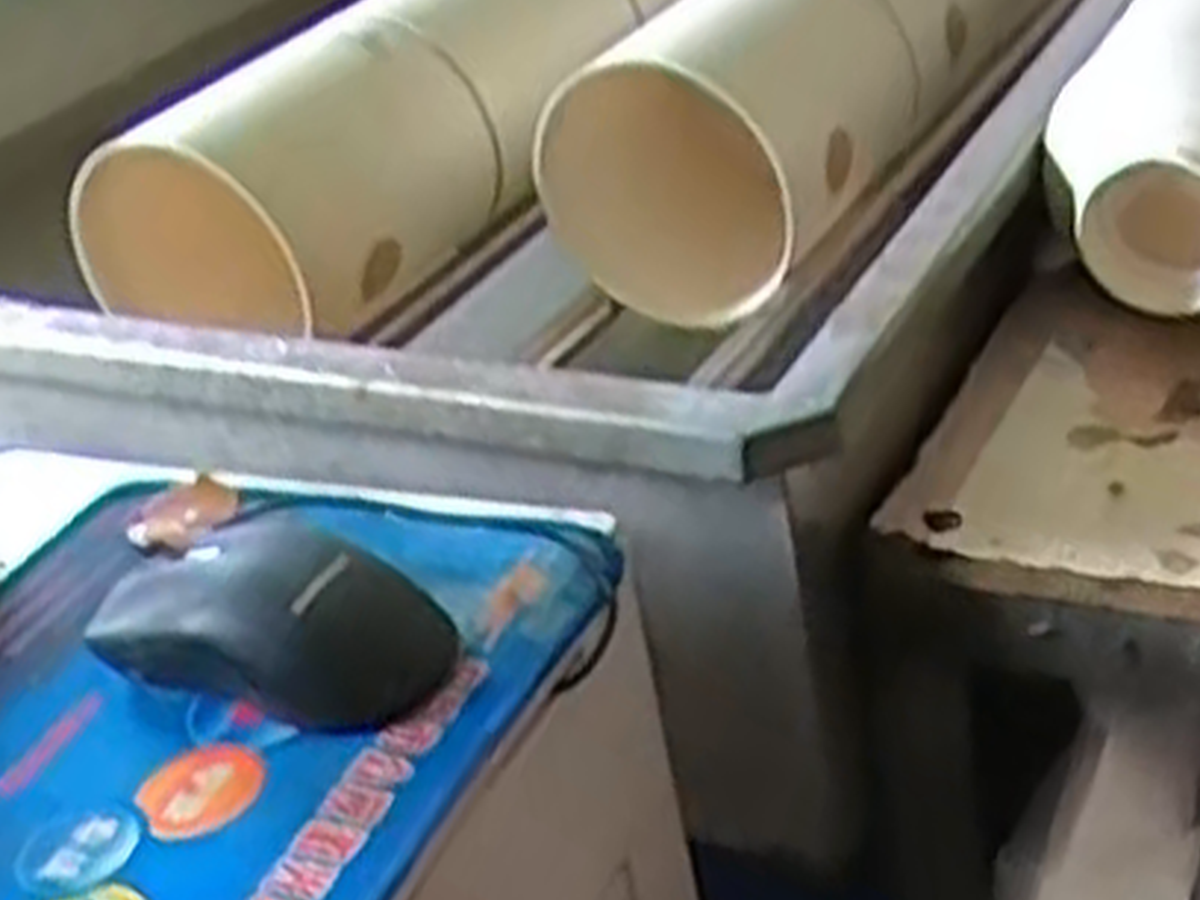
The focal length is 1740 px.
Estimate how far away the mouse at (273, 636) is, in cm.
52.1
